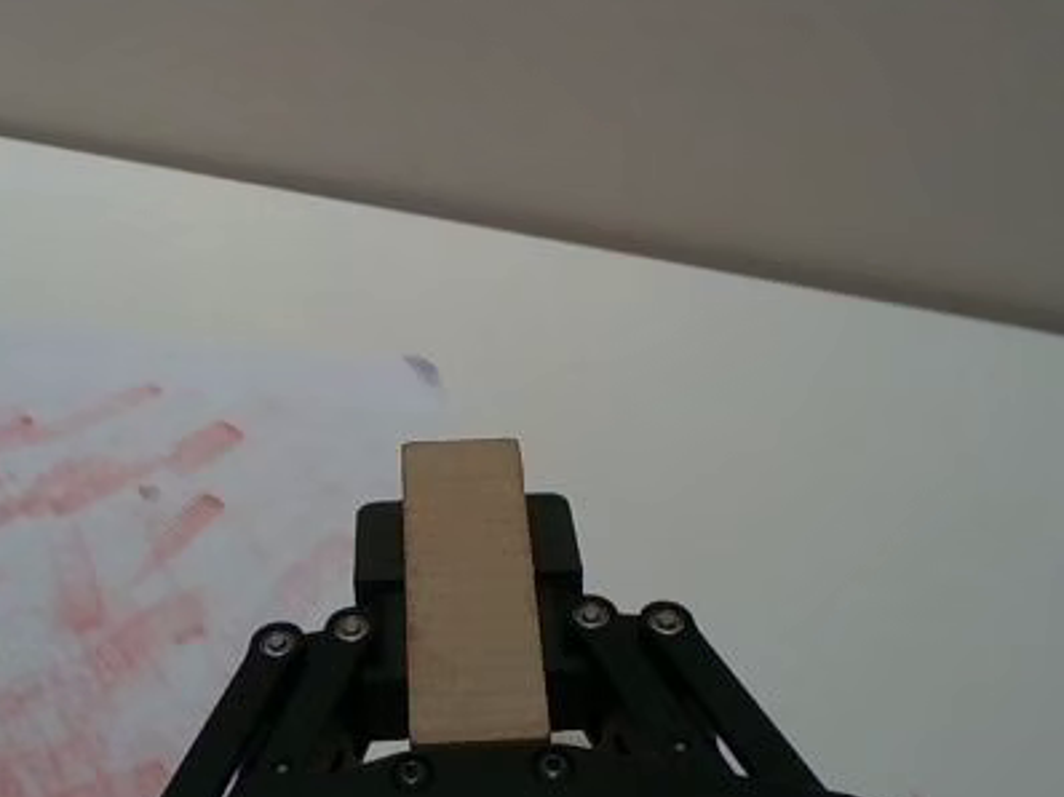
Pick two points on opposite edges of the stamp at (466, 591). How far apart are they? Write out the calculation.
True size ≈ 1.8 cm
Opposite edges: (407, 593), (536, 590)
Size in pixels = √((536 - 407)² + (593 - 590)²) = 129 px
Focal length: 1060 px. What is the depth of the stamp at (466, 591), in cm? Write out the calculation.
Distance = focal length × true size / size in pixels = 1060 × 1.8 / 129 = 14.8 cm
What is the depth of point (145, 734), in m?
0.243
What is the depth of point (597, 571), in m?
0.275
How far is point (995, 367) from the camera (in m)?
0.317
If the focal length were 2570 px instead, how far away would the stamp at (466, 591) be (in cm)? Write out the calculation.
Distance = focal length × true size / size in pixels = 2570 × 1.8 / 129 = 35.9 cm
